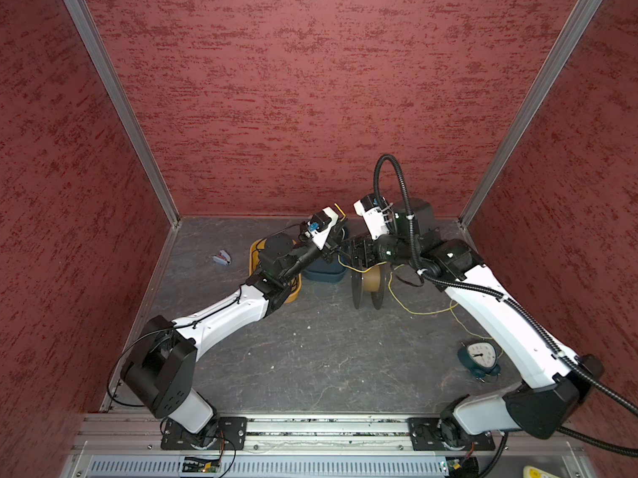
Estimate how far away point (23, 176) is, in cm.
60.3
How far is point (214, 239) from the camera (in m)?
1.183
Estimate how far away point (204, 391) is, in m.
0.842
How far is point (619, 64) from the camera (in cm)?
65.7
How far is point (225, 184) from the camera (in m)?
1.147
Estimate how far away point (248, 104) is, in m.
0.902
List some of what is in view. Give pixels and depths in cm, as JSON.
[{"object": "perforated cable tray", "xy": [169, 468], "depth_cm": 72.2}]
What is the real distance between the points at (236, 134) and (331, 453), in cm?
94.4
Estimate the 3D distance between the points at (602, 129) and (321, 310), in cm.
83.3
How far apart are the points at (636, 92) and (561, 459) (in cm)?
84.1
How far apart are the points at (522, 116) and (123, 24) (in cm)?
112.3
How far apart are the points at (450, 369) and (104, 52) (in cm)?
127.5
